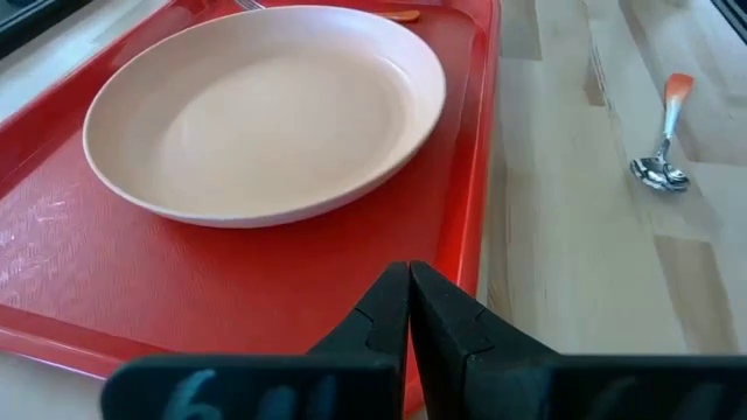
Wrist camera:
Query: Along the gripper's forward direction, how far do the fingertips have left to the tray at (x=131, y=285)?
Result: The axial distance from the jaws to the tray at (x=131, y=285) is 3.4 inches.
Query: What vertical jog, in the tool frame, puts the fingertips in line with the tray at (x=131, y=285)?
Result: In the gripper frame, the vertical correction needed to align with the tray at (x=131, y=285) is 2.1 inches down.
Query: Measure the sideways offset of the tray at (x=131, y=285) from the jaws.
Result: The lateral offset of the tray at (x=131, y=285) from the gripper fingertips is 5.8 inches to the left.
